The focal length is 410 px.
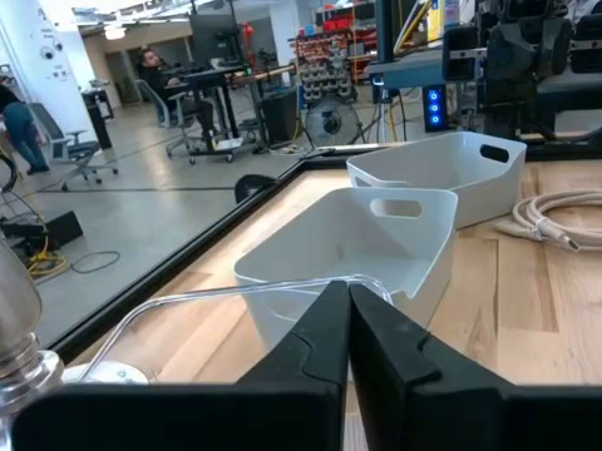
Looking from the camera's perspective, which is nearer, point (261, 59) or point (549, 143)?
point (549, 143)

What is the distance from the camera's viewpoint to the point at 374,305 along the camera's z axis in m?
0.090

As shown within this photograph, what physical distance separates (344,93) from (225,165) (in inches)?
49.01

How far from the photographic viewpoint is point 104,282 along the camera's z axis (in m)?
2.373

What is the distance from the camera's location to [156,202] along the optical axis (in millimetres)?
3345

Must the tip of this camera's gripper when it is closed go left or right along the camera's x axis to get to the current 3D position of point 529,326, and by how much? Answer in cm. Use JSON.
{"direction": "right", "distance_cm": 16.3}

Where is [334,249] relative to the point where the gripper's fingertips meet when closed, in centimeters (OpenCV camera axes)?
(2.3, 0.6, 32.7)

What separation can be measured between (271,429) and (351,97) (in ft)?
12.031

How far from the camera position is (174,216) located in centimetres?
296.2

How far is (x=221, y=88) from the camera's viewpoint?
3.721 metres

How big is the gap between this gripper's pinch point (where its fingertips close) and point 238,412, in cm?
7.6

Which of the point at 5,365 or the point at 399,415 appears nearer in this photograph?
the point at 399,415

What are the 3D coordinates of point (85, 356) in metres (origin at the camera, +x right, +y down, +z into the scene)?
(-0.198, 0.121, 0.374)

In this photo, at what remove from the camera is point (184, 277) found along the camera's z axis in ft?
1.661

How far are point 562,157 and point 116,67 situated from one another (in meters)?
5.443

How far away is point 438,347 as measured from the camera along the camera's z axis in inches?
2.73

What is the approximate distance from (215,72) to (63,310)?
7.575ft

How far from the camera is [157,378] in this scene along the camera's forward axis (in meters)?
0.334

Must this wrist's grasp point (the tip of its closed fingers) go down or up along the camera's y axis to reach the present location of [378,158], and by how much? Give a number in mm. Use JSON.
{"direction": "up", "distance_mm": 112}

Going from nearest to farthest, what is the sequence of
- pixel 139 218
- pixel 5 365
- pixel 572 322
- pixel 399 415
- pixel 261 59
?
1. pixel 399 415
2. pixel 5 365
3. pixel 572 322
4. pixel 139 218
5. pixel 261 59

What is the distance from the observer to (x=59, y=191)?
14.180 feet

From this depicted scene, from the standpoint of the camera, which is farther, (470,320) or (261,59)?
(261,59)

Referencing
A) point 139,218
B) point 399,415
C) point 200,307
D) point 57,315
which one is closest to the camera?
point 399,415

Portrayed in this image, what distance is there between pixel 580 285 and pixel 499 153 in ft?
0.775

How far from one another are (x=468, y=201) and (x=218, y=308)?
0.291m

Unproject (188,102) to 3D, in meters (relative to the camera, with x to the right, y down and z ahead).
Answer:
(-1.064, -1.172, 3.880)

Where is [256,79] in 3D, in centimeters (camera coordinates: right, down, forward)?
(-39.3, -129.3, 361.2)
